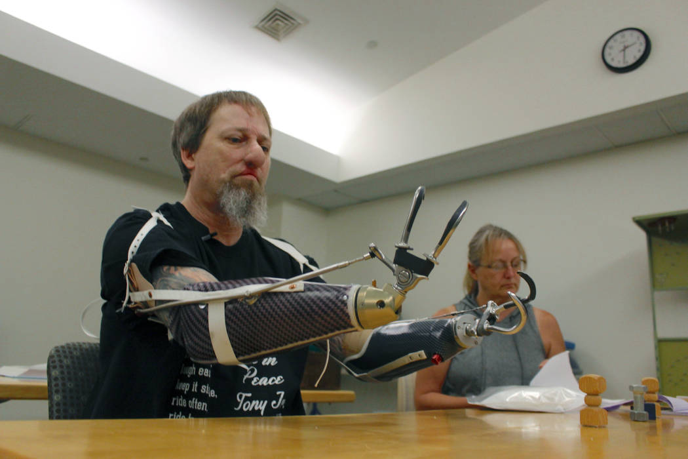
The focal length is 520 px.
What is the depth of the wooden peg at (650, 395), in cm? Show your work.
Endpoints: (650, 377), (657, 418)
Real size ≈ 9.1 cm
Apparent size = √((657 - 650)² + (418 - 377)²) = 42 px
Depth = focal length · real size / apparent size = 520 · 9.1 / 42 = 112.7 cm
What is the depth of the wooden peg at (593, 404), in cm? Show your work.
Endpoints: (592, 374), (593, 427)
Real size ≈ 9.4 cm
Apparent size = √((593 - 592)² + (427 - 374)²) = 53 px
Depth = focal length · real size / apparent size = 520 · 9.4 / 53 = 92.2 cm
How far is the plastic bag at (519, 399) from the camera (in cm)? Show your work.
Endpoints: (468, 398), (584, 400)
Real size ≈ 27.3 cm
Apparent size = √((584 - 468)² + (400 - 398)²) = 116 px
Depth = focal length · real size / apparent size = 520 · 27.3 / 116 = 122.4 cm
